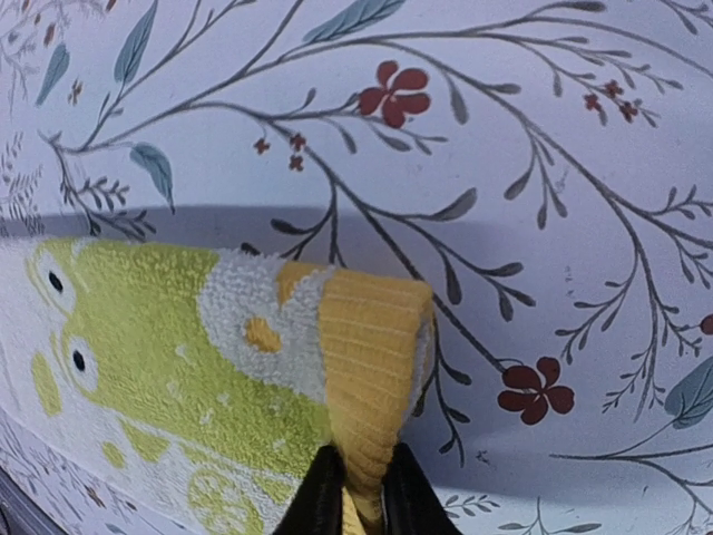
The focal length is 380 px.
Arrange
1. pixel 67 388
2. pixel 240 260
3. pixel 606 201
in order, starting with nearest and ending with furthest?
pixel 606 201
pixel 240 260
pixel 67 388

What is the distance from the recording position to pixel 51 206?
0.122m

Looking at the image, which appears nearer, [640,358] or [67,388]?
[640,358]

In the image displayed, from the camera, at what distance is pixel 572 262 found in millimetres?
73

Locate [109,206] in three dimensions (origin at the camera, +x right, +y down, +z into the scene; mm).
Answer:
(-85, -20, 110)

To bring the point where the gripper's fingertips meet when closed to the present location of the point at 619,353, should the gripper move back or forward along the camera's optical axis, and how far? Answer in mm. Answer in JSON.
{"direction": "back", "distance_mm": 21}

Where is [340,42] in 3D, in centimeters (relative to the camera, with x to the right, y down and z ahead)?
(-0.4, -5.2, 7.8)

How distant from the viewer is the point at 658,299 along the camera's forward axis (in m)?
0.067

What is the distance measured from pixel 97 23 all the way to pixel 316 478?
6.58 inches

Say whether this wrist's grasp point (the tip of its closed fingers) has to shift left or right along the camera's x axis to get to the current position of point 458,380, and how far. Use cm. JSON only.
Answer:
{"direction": "right", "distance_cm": 2.2}

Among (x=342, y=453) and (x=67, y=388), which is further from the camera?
(x=67, y=388)

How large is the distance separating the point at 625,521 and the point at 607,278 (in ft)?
0.259

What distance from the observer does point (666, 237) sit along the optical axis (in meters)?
0.064

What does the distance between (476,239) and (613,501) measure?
0.087m

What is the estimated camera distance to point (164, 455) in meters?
0.117

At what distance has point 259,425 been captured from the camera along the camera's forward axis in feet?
0.320

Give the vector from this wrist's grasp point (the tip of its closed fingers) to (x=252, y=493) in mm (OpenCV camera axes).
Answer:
(-36, 23, 13)

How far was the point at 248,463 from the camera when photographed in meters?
0.103

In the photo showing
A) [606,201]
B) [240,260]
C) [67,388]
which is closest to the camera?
[606,201]

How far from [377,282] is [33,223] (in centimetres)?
16.3

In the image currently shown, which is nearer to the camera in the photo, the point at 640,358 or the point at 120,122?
the point at 640,358

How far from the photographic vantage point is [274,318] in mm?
85

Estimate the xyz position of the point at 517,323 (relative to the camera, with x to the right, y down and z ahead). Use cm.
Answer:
(3.5, 1.3, 7.8)

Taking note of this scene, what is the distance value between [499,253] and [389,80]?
0.045 meters

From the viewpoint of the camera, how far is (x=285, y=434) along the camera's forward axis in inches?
3.76

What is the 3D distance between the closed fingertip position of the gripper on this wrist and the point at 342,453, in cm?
1.6

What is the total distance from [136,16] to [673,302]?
0.176 metres
